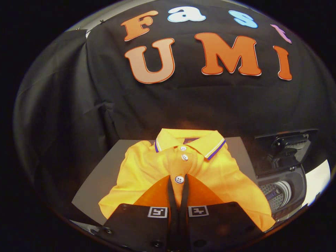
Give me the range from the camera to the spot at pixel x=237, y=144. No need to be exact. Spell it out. Three hundred ten millimetres
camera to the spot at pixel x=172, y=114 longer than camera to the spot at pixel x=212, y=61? Yep
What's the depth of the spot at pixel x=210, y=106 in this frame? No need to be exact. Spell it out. Six hundred twenty-four millimetres
